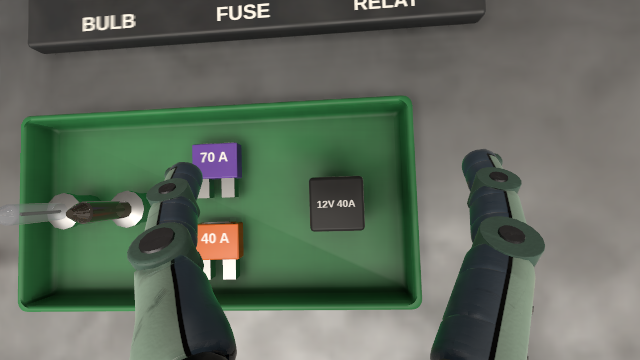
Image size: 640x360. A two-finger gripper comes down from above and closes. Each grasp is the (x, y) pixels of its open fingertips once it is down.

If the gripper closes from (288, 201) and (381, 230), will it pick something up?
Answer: Yes

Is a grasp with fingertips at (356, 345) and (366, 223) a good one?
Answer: No

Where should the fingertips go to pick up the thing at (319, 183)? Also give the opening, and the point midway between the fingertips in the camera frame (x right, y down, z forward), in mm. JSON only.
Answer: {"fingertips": [[297, 201], [378, 201]], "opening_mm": 50, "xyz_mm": [11, 13, 165]}

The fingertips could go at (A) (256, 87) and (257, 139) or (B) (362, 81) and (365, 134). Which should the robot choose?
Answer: A

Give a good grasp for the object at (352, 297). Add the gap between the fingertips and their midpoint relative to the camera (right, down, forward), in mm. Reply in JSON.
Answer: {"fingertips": [[217, 94], [218, 136]], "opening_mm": 28, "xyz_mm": [-66, -42, 173]}

